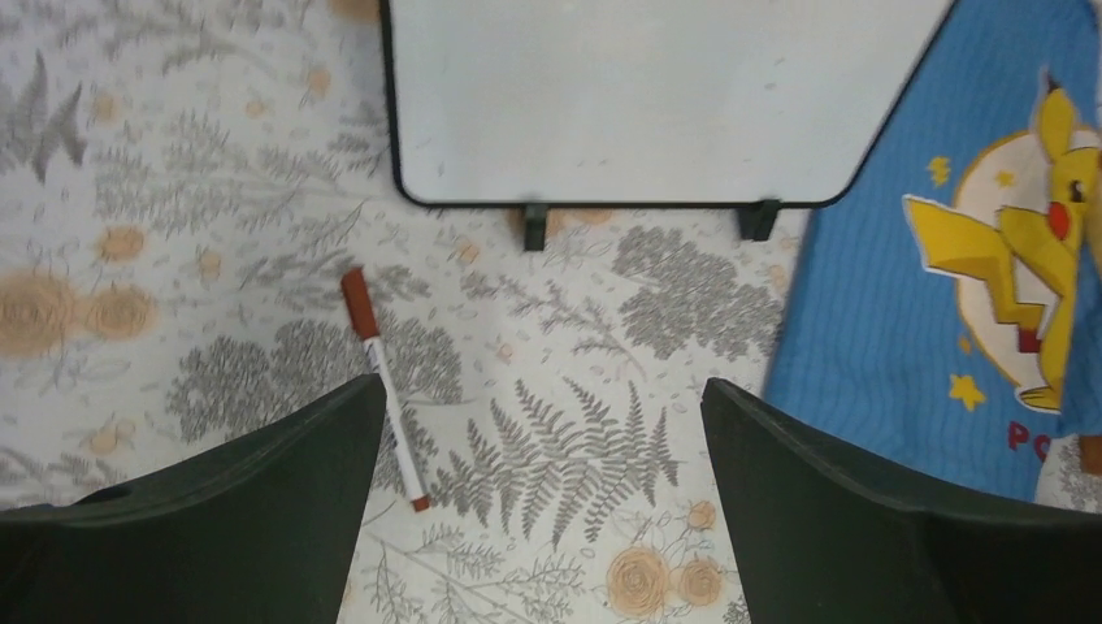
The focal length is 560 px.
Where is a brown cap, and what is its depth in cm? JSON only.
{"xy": [354, 285], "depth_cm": 31.8}
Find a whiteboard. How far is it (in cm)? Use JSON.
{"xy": [572, 100], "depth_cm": 29.3}
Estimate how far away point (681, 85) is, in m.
0.30
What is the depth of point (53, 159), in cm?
30.3
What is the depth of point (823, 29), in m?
0.29
